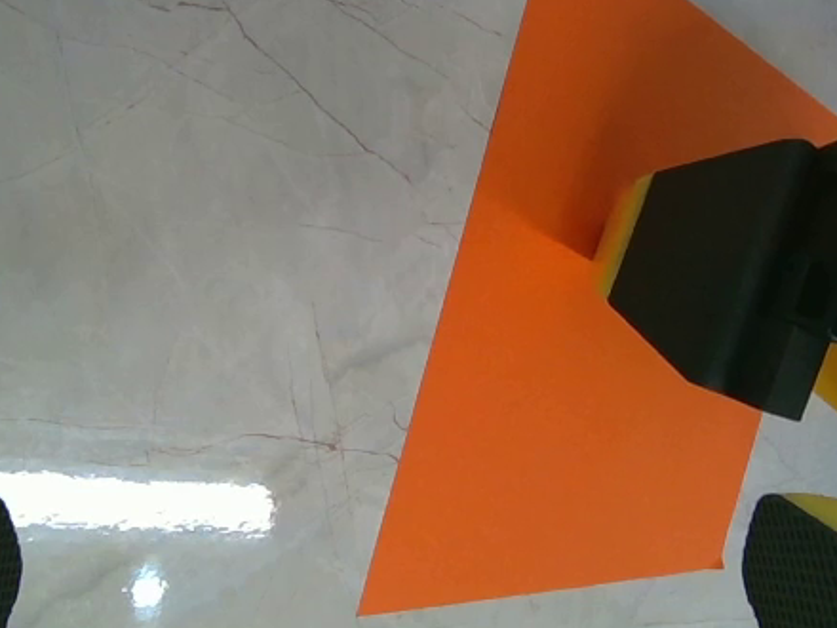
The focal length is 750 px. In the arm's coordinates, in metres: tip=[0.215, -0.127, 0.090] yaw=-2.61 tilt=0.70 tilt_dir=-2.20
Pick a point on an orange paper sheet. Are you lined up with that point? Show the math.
Orange paper sheet: at (565, 463)
Where the gripper would land if lowered vertically: (149, 371)
Gap right in the image ≈ 0.132 m
Gap up in the image ≈ -0.061 m
Image right, in the arm's axes = (cos(yaw), sin(yaw)) = (cos(-2.61), sin(-2.61)) = (-0.862, -0.507)
Image up, in the arm's axes = (-sin(yaw), cos(yaw)) = (0.507, -0.862)
Move = gap right × image right + gap up × image up = 0.132 × (-0.862, -0.507) + (-0.061) × (0.507, -0.862) = (-0.145, -0.014) m
New position = tip + move = (0.215, -0.127) + (-0.145, -0.014) = (0.070, -0.141) m
Distance to move = √((-0.145)² + (-0.014)²) = 0.146 m
Lined up (within 0.02 m)? 0.146 ≥ 0.02, so no
